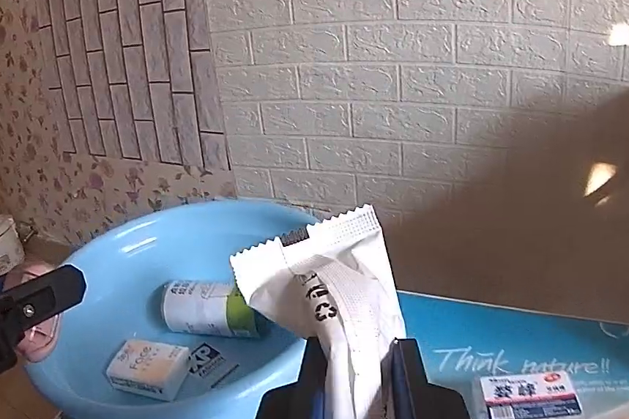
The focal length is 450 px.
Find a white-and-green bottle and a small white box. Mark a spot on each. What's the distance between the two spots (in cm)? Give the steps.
White-and-green bottle: at (211, 308), depth ≈ 36.2 cm
Small white box: at (145, 369), depth ≈ 31.7 cm
Difference in the image plane ≈ 6.4 cm
Depth difference = 36.2 - 31.7 = 4.5 cm
Straight-line distance = sqrt(difference in the image plane^2 + depth difference^2) = sqrt(6.4^2 + 4.5^2) = 7.8 cm
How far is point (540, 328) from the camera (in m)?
0.381
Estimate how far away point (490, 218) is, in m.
0.856
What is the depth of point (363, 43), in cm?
75.3
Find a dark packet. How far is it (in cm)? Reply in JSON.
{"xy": [211, 363], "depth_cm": 35.5}
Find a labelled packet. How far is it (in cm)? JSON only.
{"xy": [529, 396], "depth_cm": 28.6}
